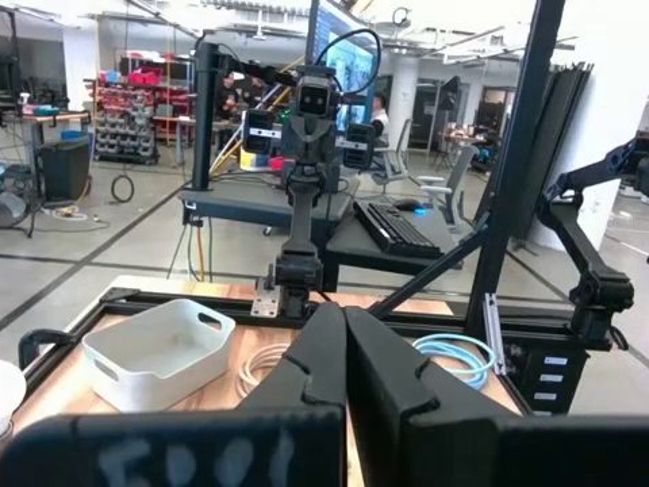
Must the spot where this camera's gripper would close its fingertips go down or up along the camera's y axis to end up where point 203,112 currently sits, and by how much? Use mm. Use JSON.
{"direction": "up", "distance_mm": 294}

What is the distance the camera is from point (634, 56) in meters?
2.247

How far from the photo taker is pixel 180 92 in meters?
2.656

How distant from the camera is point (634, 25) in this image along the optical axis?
7.303ft

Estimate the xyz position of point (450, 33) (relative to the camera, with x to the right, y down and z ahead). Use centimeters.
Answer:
(90.2, -150.5, 316.8)

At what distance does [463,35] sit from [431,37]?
0.222 metres

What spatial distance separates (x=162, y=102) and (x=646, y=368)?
2940 mm

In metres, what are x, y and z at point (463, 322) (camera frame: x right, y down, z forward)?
(0.239, 0.137, 0.766)

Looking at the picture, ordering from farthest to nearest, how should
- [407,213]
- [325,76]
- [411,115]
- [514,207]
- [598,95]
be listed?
[411,115] > [598,95] > [407,213] > [514,207] > [325,76]

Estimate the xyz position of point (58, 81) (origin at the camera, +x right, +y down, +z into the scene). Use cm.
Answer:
(-171.9, -104.5, 275.3)

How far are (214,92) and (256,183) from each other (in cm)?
24.4

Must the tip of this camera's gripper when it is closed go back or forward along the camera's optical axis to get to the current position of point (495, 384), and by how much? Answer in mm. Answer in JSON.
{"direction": "forward", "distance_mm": 529}

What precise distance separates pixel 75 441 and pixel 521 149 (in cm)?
71.8

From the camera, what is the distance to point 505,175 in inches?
26.51

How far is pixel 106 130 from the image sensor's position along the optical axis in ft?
8.405

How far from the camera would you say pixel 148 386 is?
49.4cm

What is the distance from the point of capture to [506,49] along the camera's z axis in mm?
3145

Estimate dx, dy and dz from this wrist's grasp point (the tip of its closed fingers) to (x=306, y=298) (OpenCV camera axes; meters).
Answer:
(-0.037, 0.071, 0.621)

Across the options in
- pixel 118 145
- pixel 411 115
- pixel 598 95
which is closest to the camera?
pixel 598 95

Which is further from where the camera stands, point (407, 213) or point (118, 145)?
point (118, 145)

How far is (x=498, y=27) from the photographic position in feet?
10.065

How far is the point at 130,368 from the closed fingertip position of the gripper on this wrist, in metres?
0.549

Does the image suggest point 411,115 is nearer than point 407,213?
No

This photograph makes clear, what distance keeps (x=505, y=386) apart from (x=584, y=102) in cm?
223.2

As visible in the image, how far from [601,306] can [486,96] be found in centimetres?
300.5

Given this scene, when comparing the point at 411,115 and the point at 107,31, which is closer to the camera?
the point at 107,31

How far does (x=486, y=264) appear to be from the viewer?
71.0cm
